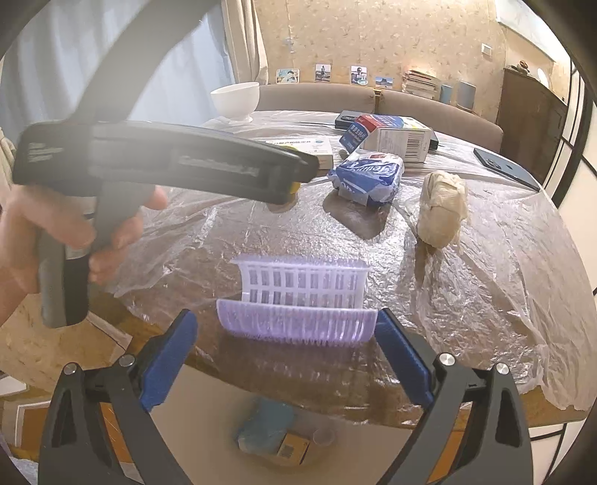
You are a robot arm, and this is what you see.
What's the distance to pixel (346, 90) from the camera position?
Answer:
~117.5 centimeters
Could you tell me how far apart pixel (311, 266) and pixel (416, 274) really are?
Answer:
~7.8 centimeters
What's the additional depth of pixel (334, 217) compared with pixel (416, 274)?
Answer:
~4.2 centimeters
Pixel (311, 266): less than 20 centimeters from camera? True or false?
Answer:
True
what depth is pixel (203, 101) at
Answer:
~106.0 centimeters
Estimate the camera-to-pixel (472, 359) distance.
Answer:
~9.1 centimeters
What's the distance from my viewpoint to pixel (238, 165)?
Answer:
~8.1 centimeters
